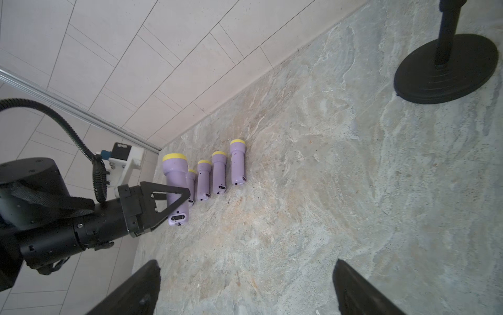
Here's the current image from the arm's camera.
how to center the jaws on the black stand @ (449, 67)? left or right, up or down, how much
(A) 32.5 cm to the left; 9.5 cm up
(B) 32.5 cm to the left; 9.5 cm down
(C) 32.5 cm to the right; 9.5 cm up
(D) 32.5 cm to the right; 9.5 cm down
(C) 32.5 cm to the right; 9.5 cm up
Looking at the image, is the lilac plastic flashlight @ (238, 148) situated on the gripper's left or right?
(A) left
(B) right
(A) left
From where this photo was taken, how far away is the lilac plastic flashlight @ (238, 148)?
(A) 91.7 cm
(B) 164.1 cm
(C) 28.6 cm
(D) 51.3 cm
(D) 51.3 cm
